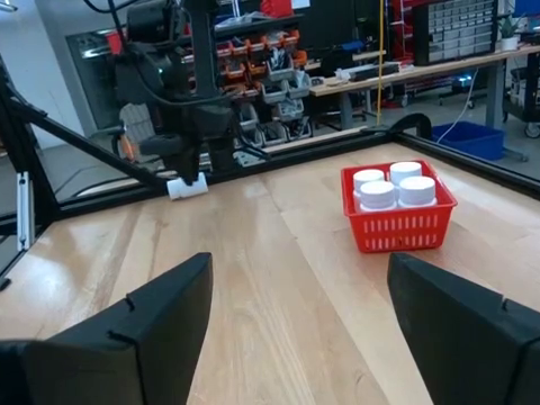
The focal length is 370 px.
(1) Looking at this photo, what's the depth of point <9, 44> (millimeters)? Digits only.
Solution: 4571
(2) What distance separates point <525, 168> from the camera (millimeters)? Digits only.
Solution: 2521
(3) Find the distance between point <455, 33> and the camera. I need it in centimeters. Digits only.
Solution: 242.2
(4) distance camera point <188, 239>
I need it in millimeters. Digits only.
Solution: 534
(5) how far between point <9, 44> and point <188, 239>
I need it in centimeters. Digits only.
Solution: 557.9
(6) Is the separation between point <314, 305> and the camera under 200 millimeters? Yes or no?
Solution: No.
